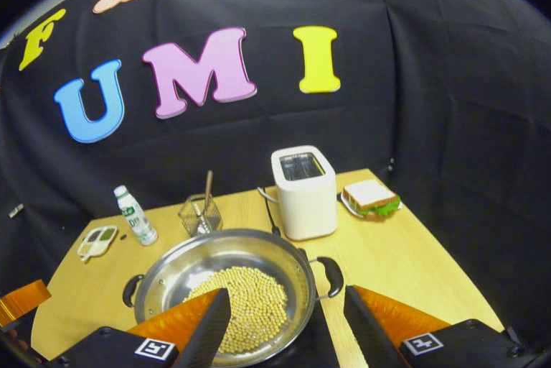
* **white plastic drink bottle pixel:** (135, 216)
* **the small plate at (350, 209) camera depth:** 55.7 cm
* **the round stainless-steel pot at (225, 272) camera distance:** 38.8 cm
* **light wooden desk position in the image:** (397, 265)
